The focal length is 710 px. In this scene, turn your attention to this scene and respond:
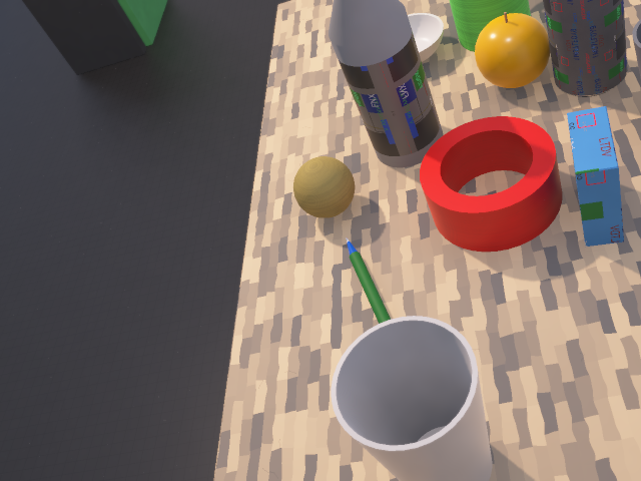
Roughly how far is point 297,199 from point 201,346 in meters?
1.26

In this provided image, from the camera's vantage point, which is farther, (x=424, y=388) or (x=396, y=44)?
(x=396, y=44)

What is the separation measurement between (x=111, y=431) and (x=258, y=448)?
1348 mm

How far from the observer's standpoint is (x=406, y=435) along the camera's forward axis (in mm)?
475

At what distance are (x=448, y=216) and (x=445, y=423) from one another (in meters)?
0.17

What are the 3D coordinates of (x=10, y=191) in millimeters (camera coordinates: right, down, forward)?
(-1140, -179, 2676)

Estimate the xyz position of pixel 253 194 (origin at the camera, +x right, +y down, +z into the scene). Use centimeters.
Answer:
(-6.8, -4.7, 73.0)

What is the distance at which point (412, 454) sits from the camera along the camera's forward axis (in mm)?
369

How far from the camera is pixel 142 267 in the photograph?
212.7 cm

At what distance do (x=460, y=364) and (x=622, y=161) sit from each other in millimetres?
277

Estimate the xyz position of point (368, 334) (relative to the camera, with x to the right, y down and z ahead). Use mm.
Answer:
(28, 55, 420)

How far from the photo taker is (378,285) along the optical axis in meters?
0.59

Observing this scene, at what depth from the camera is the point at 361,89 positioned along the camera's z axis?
619 millimetres

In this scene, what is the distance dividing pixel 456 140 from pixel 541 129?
71mm

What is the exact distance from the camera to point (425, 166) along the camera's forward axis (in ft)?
1.96

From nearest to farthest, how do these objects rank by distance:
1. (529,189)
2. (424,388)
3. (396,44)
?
1. (424,388)
2. (529,189)
3. (396,44)

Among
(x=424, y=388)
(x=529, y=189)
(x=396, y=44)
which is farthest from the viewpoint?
(x=396, y=44)

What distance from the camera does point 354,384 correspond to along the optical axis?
0.42 m

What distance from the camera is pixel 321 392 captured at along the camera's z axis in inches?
21.45

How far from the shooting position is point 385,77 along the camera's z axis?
0.60 meters

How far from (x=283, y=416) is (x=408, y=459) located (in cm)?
18.4

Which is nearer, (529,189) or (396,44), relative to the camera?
(529,189)
